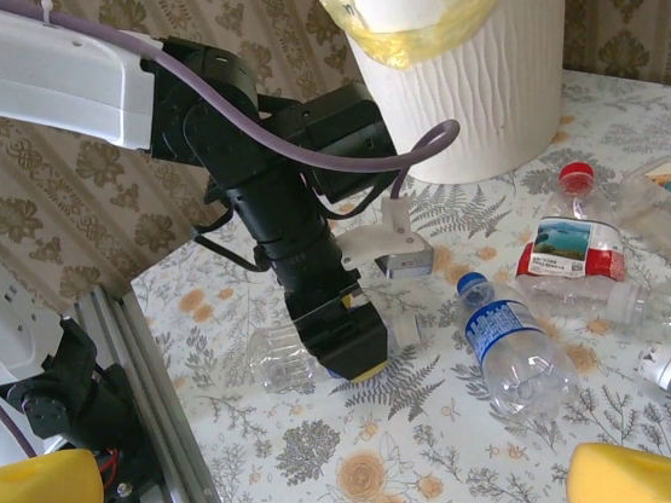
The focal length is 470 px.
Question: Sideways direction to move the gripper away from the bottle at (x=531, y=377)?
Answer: left

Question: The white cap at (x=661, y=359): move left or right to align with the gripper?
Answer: left

